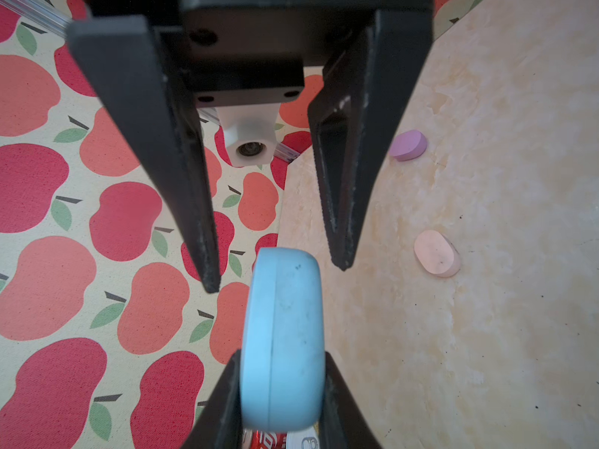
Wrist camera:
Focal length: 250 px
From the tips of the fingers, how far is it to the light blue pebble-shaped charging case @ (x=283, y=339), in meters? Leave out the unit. 0.020
